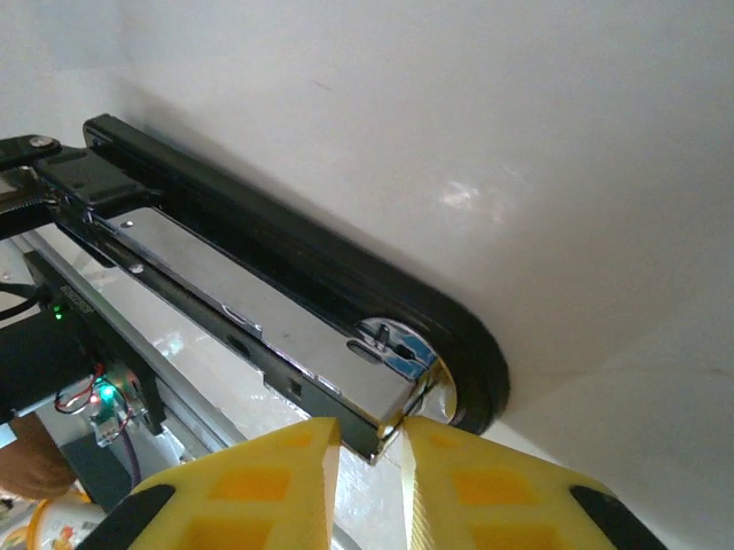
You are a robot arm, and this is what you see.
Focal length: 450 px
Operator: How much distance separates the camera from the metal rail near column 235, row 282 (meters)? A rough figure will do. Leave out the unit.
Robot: 0.10
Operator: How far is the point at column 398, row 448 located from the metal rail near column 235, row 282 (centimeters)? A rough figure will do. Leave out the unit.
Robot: 7
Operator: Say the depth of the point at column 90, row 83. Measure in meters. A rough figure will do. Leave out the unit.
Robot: 0.16
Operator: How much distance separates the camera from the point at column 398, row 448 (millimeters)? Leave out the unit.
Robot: 126
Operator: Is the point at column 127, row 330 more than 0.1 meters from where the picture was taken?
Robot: yep
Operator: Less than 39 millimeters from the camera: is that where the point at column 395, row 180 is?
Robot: nope
